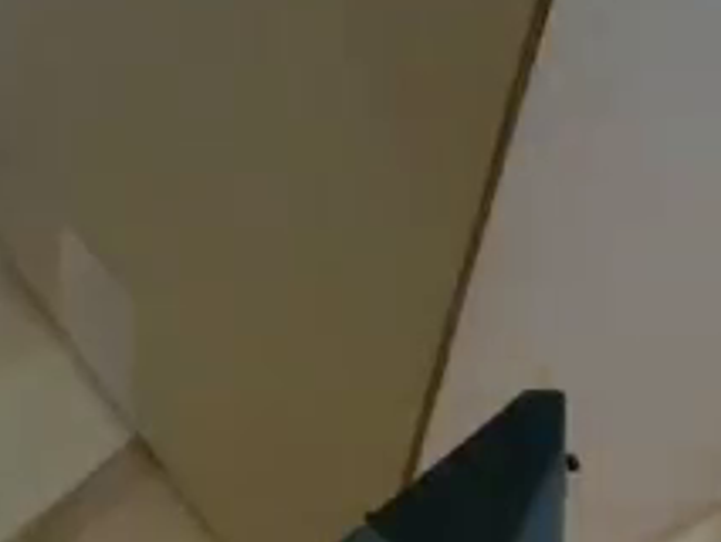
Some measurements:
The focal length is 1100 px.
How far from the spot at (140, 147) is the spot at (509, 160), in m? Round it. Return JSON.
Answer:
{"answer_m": 0.13}
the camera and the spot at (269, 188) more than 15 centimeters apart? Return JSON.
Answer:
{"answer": true}
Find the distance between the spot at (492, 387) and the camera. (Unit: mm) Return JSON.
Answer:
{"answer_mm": 213}
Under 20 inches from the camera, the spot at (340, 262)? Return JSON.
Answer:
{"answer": true}
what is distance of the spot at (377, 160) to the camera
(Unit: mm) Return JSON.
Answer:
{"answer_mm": 204}
